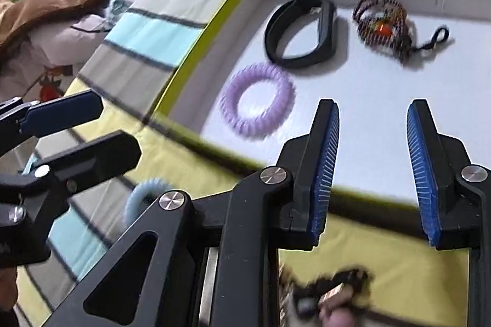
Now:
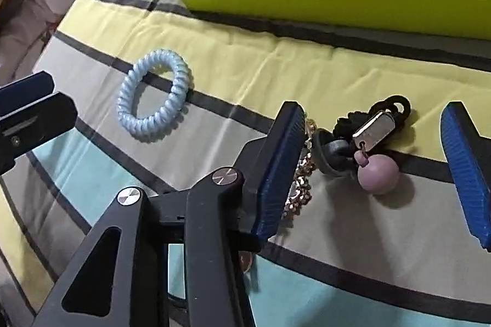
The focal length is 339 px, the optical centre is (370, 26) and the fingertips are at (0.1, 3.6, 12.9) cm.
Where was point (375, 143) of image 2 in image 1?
[337, 304]
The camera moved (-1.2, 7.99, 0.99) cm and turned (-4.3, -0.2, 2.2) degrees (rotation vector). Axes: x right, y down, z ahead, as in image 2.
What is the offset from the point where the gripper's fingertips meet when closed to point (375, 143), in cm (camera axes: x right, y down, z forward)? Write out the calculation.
Match in image 1: (337, 304)
Lens distortion: too large to triangulate
Depth by eye: about 11.9 cm
Right of the camera: about 0.2 cm
Down from the camera: about 4.3 cm
Offset = (right, down, depth) - fingertips = (0.2, 4.3, 11.9) - (0.1, 3.6, 12.9) = (0.1, 0.7, -1.0) cm
Between the fingers? yes
